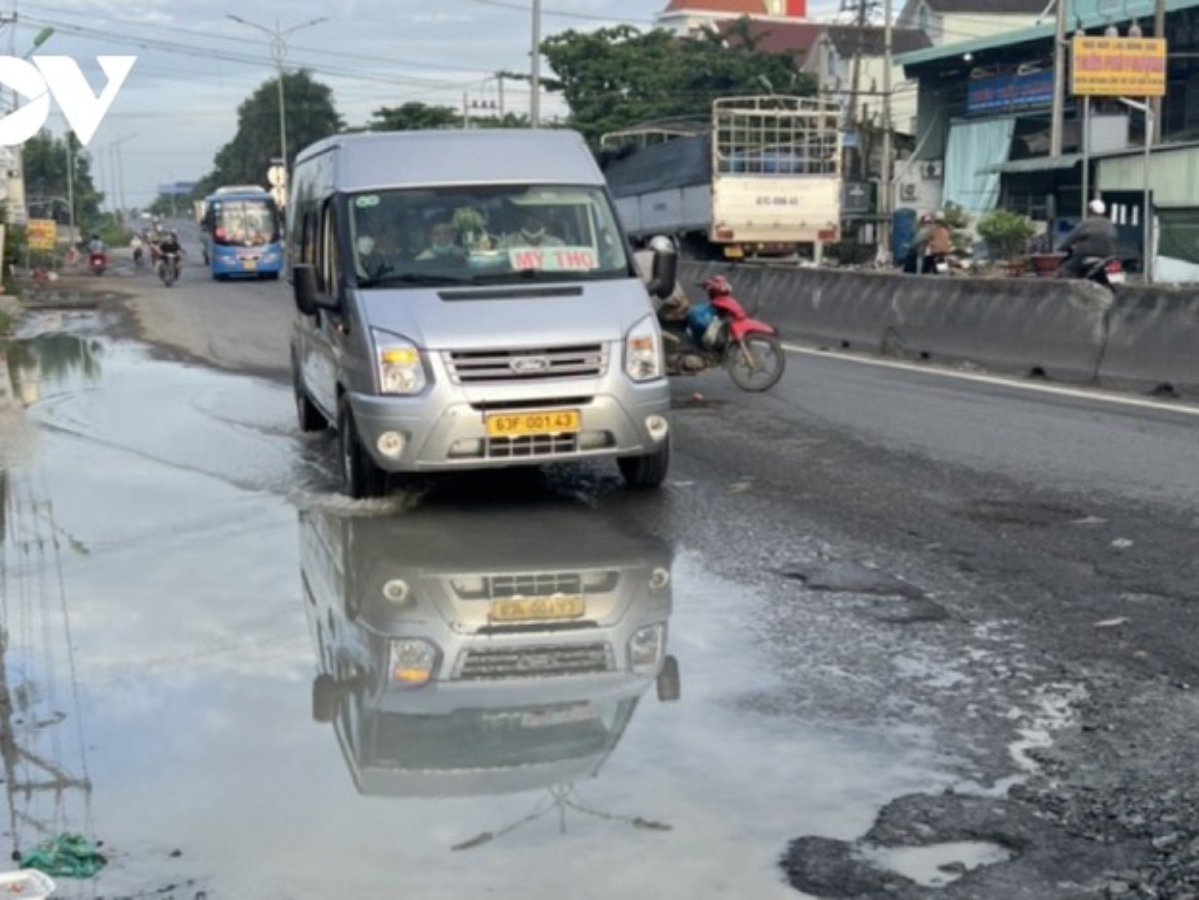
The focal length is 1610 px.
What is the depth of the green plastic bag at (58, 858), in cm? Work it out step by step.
Edge pixels: (20, 858), (107, 862)
Physical span ≈ 23.9 cm
Apparent span = √((107 − 20)² + (862 − 858)²) = 87 px
Distance = focal length × physical span / apparent span = 1610 × 23.9 / 87 = 442.3 cm
